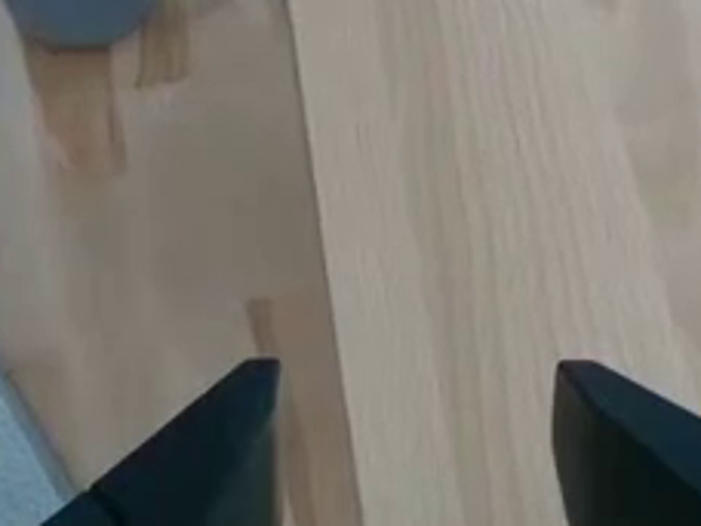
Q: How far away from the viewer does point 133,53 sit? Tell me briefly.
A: I'd say 54 centimetres.
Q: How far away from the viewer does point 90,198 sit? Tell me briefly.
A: I'd say 50 centimetres.
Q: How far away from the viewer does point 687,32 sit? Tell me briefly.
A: I'd say 39 centimetres.
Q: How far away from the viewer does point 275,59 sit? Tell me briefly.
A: I'd say 54 centimetres.
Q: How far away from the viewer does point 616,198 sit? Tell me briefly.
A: I'd say 36 centimetres.
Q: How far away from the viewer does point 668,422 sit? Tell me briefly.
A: I'd say 9 centimetres.
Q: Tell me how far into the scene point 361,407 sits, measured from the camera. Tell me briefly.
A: 33 centimetres, roughly.
